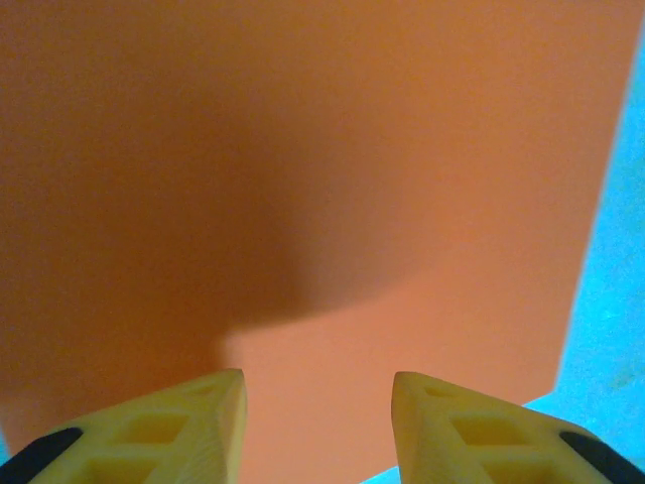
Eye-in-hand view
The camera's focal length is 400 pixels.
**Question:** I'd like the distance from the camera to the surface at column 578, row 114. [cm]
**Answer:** 13 centimetres.

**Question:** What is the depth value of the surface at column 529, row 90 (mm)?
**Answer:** 117 millimetres.

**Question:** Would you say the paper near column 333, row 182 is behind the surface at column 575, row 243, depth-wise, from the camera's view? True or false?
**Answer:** False.

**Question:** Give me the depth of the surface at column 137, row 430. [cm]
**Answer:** 7 centimetres.

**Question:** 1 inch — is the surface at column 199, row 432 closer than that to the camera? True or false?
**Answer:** False.

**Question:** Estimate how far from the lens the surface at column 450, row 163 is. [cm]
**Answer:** 11 centimetres.

